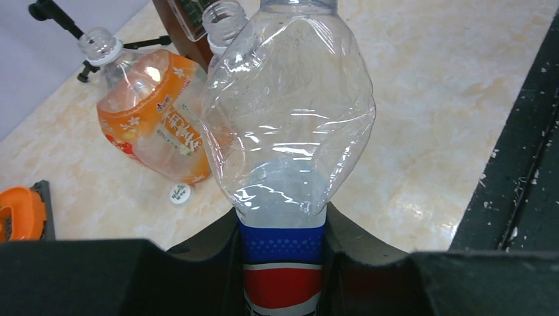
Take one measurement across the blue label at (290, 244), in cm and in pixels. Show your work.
Actual size ≈ 2.5 cm
Endpoints: (243, 242), (321, 246)
Size in the image = √((321 - 243)² + (246 - 242)²) = 78 px
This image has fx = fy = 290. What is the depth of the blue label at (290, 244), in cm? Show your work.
Distance from the camera = focal length · actual size / size in the image = 290 · 2.5 / 78 = 9.3 cm
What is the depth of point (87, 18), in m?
0.554
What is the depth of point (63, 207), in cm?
40.9
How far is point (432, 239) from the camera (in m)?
0.274
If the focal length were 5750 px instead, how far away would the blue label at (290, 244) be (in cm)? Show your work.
Distance from the camera = focal length · actual size / size in the image = 5750 · 2.5 / 78 = 184.3 cm
